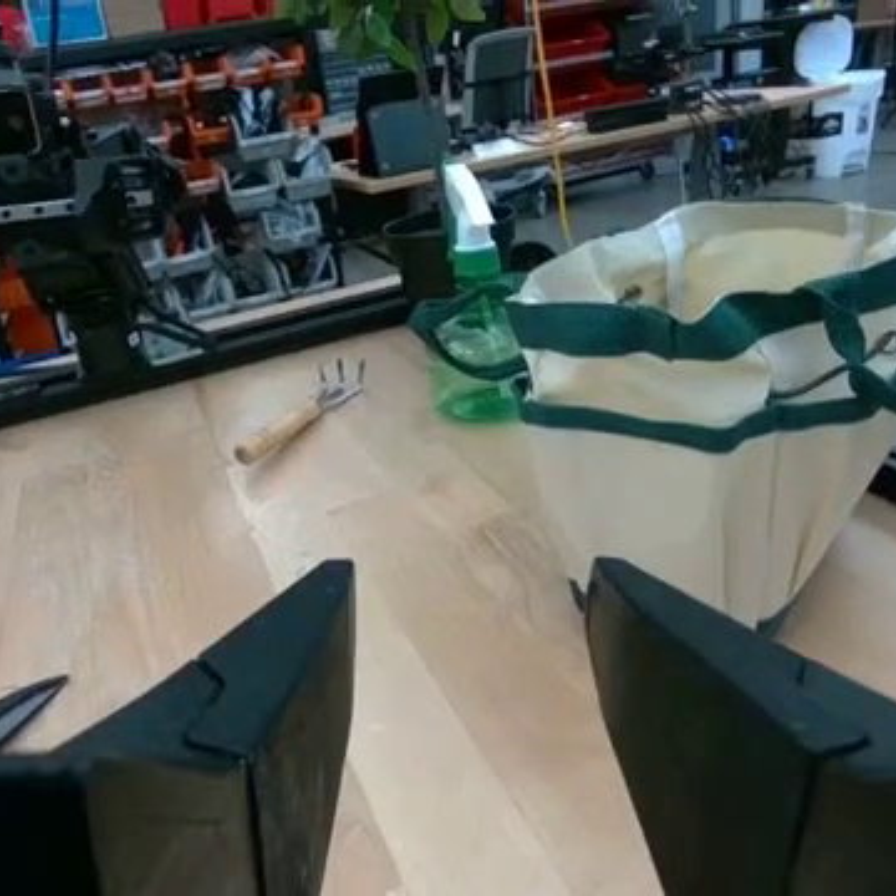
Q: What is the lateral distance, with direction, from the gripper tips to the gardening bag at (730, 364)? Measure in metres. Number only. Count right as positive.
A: 0.097
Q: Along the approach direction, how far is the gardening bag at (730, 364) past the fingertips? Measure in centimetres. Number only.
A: 15.4
